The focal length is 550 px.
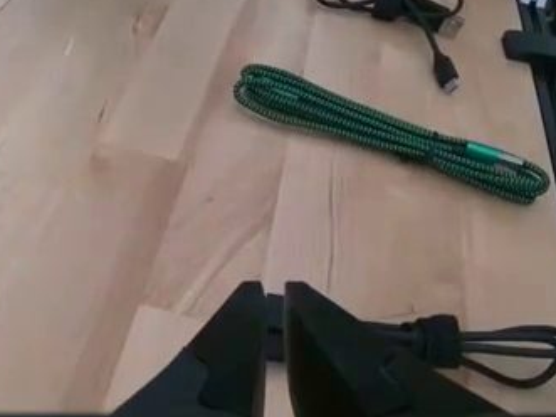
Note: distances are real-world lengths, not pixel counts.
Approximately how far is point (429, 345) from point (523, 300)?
7.1cm

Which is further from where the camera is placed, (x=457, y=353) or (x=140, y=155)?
(x=140, y=155)

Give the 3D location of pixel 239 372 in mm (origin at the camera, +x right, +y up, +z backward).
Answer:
(-5, -21, -68)

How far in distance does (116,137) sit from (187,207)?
2.17 inches

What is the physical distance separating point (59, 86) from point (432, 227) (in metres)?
0.206

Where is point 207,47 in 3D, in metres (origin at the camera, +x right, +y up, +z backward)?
(-0.043, 0.096, -0.326)

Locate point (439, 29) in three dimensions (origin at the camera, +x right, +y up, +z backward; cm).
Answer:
(11.0, 12.3, -38.7)

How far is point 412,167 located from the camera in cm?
30.0

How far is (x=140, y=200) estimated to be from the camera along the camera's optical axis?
0.248m

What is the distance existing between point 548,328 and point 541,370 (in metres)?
0.022

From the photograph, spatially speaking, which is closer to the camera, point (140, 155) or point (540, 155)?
point (140, 155)

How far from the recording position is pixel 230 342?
0.254 ft

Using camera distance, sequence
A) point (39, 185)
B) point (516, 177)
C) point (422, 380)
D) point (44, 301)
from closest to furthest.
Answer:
point (422, 380) → point (44, 301) → point (39, 185) → point (516, 177)

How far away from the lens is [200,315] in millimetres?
220

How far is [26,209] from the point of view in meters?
0.231

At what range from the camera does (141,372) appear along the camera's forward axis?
201 mm

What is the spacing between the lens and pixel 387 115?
0.305 metres

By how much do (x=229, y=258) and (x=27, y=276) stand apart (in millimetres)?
85

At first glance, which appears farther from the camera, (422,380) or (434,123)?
(434,123)

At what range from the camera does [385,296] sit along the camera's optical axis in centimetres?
24.6

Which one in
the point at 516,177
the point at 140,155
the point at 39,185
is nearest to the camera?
the point at 39,185

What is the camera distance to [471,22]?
0.406 m

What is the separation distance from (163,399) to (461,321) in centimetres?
21.0
